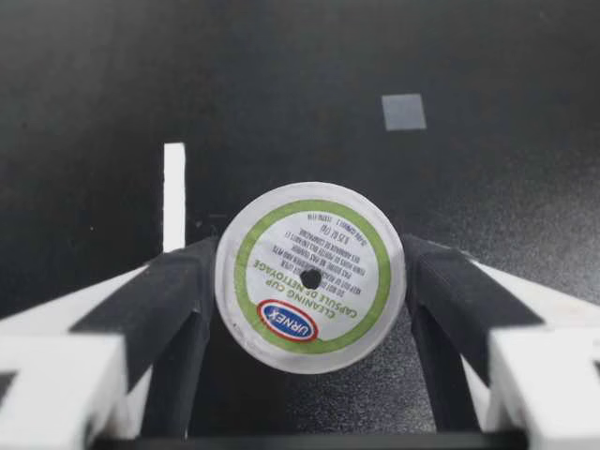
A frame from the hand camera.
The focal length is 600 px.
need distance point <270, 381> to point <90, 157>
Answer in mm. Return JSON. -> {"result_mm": 127}
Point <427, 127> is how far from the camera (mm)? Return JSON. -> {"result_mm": 280}
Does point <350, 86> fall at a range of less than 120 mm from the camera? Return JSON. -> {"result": false}
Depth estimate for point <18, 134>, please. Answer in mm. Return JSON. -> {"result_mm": 270}
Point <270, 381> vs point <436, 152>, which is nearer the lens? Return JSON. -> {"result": "point <270, 381>"}
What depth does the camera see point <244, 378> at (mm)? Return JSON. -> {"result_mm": 235}
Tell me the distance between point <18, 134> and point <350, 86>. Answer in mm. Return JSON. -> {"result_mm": 154}
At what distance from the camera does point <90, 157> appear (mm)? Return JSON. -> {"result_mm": 267}
